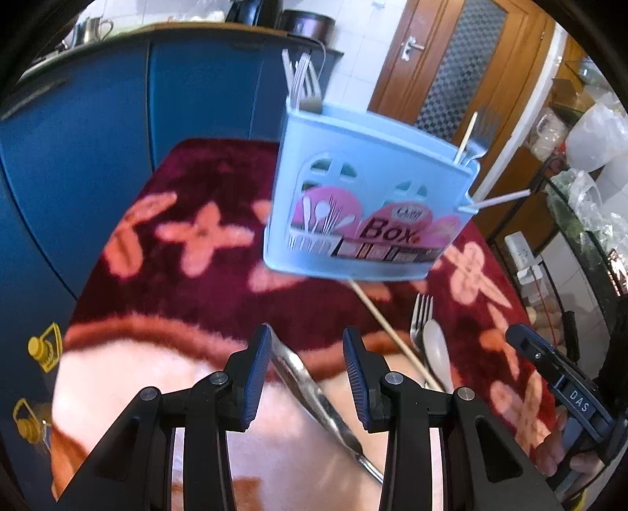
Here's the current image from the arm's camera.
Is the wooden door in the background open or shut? The wooden door appears to be shut.
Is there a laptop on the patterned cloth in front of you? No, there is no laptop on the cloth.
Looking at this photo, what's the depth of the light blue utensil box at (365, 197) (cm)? 16.2 cm
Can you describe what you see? Your black gripper is over a dark red and pale patterned cloth with loose cutlery and a light blue utensil box on it, with blue cabinets and a wooden door behind.
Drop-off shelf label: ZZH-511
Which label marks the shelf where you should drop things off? ZZH-511
